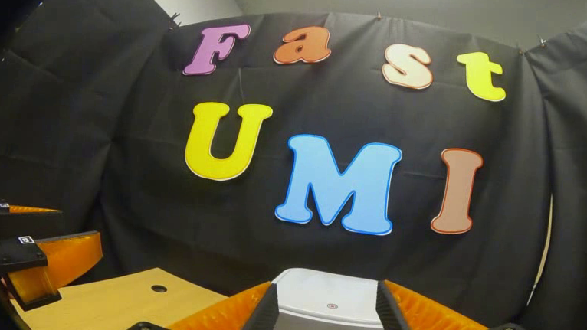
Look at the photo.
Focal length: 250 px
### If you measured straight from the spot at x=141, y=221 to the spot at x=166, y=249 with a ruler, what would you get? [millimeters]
~165 millimeters

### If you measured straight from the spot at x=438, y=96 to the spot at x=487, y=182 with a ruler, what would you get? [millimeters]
~370 millimeters

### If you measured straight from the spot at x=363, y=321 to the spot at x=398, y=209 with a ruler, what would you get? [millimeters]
~499 millimeters

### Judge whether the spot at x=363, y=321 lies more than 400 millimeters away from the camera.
No

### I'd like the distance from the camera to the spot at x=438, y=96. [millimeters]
~692 millimeters

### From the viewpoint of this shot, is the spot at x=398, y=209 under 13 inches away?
No

